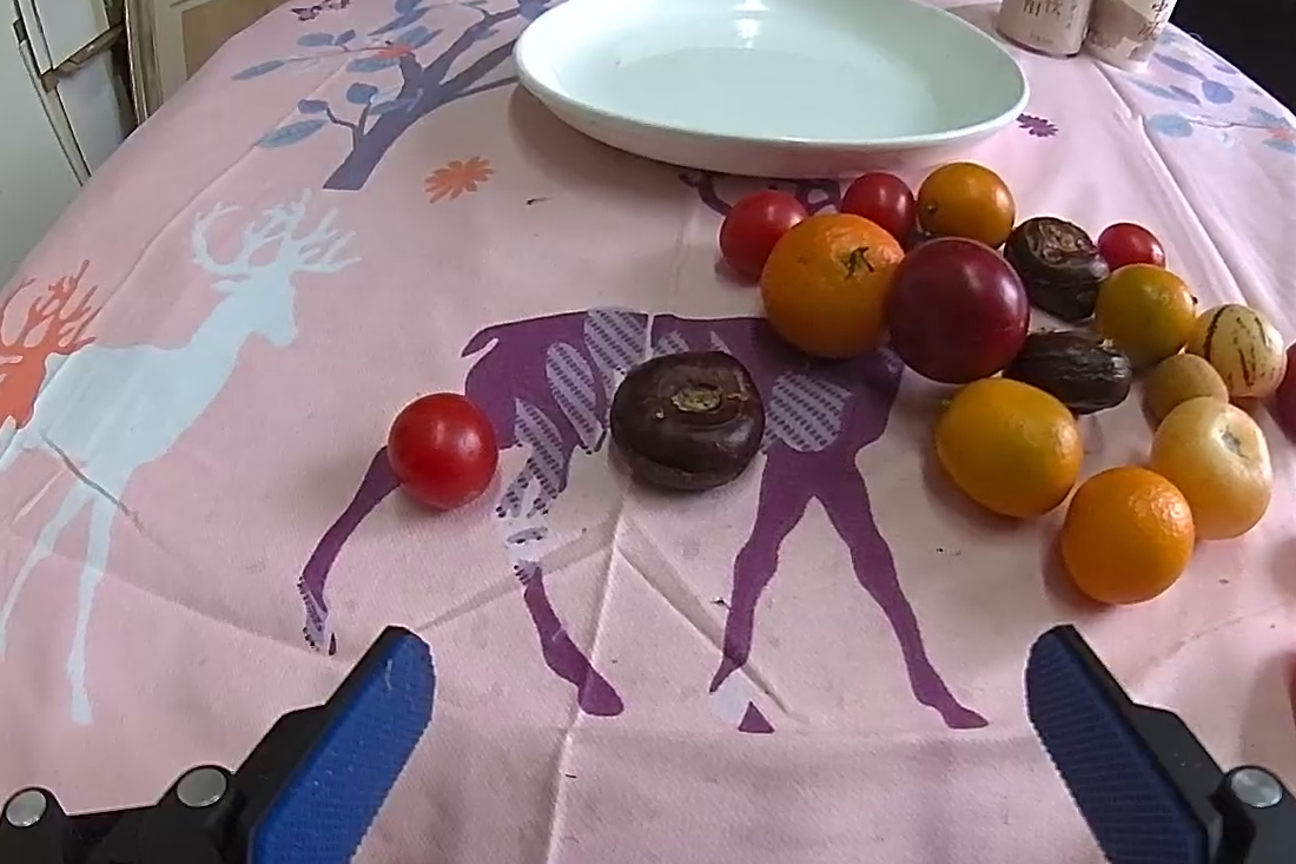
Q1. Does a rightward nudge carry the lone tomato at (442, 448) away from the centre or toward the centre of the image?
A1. toward the centre

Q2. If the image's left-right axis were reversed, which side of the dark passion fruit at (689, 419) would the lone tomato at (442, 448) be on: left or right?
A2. right

